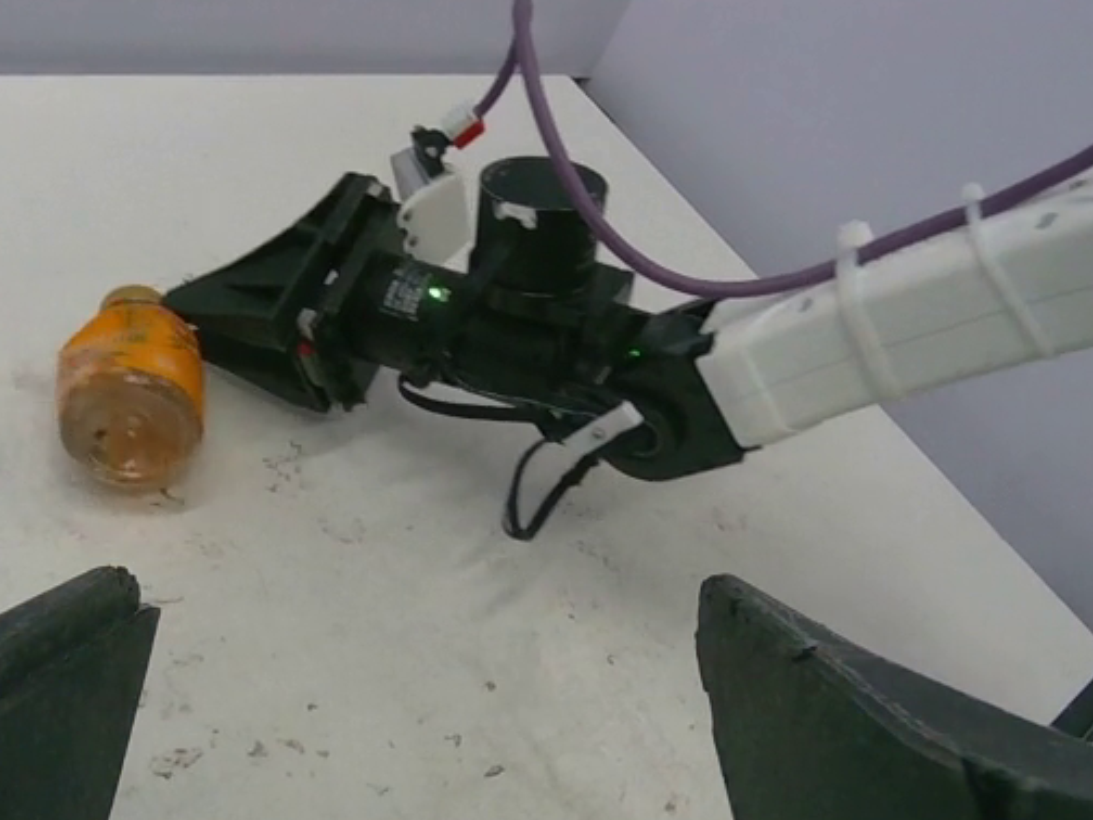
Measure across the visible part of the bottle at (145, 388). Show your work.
Physical size ≈ 6.2 cm
Edge pixels: (57, 388), (202, 388)
Apparent size = 202 - 57 = 145 px
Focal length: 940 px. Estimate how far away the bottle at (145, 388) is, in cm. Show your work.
Depth = focal length · physical size / apparent size = 940 · 6.2 / 145 = 40.2 cm
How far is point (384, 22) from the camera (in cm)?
76.9
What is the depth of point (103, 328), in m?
0.440
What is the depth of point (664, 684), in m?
0.515
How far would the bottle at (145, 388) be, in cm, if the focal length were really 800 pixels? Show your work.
Depth = focal length · physical size / apparent size = 800 · 6.2 / 145 = 34.2 cm
